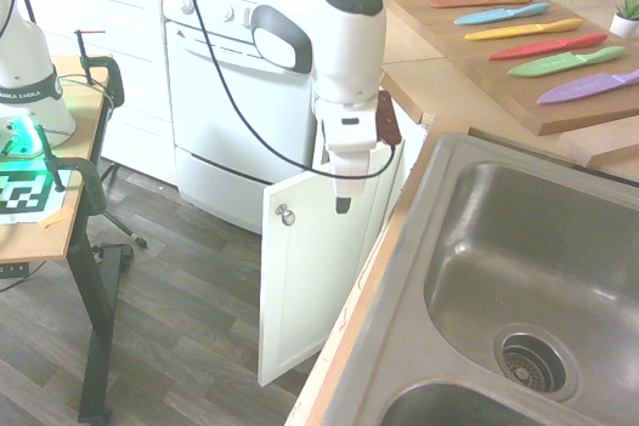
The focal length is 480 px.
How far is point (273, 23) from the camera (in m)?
0.58
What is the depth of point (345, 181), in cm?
61.7
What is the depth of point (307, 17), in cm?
55.4
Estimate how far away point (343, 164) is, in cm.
60.3
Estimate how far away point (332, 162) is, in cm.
60.4
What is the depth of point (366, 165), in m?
0.60
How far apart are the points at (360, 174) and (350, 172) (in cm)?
1.3
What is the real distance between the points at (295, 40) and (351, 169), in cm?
17.5
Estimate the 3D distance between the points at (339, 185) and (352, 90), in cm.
12.6
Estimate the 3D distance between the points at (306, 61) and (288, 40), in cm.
3.4
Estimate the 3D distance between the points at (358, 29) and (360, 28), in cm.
0.2
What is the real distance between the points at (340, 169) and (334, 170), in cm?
0.8
